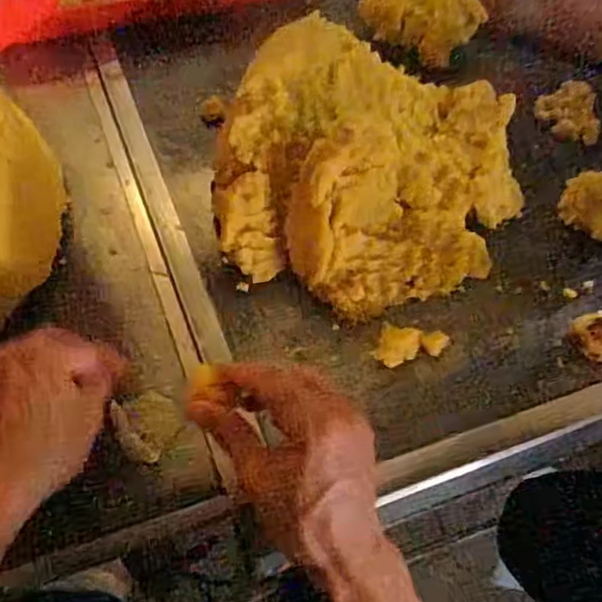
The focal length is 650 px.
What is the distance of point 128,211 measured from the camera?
569 millimetres

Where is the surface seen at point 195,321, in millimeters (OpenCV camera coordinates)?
(-84, 16, 514)

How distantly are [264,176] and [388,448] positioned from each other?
0.236m

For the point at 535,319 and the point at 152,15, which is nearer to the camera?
the point at 535,319

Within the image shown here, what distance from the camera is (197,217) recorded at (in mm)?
570

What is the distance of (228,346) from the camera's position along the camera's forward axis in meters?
0.501

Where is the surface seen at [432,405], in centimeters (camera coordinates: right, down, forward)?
(10.2, 8.1, 50.6)

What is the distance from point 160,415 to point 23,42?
423 millimetres

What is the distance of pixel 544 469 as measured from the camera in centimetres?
109.1

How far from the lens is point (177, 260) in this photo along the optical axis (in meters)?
0.544

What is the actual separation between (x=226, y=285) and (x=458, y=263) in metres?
0.197

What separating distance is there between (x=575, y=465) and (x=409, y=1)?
2.476ft

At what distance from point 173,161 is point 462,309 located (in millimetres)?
298

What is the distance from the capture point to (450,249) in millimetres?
553

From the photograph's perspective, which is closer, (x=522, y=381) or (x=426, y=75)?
(x=522, y=381)

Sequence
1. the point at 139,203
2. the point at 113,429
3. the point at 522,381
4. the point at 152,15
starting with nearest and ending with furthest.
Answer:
the point at 113,429 < the point at 522,381 < the point at 139,203 < the point at 152,15

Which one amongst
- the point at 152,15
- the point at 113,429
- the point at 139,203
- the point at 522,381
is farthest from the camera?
the point at 152,15

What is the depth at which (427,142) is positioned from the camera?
0.586m

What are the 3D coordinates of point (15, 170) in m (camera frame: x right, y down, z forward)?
(-0.212, -0.096, 0.473)

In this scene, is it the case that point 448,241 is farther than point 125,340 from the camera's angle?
Yes

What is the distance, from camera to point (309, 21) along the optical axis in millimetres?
540

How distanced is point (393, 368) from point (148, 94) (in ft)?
1.242

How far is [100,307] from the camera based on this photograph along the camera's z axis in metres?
0.513
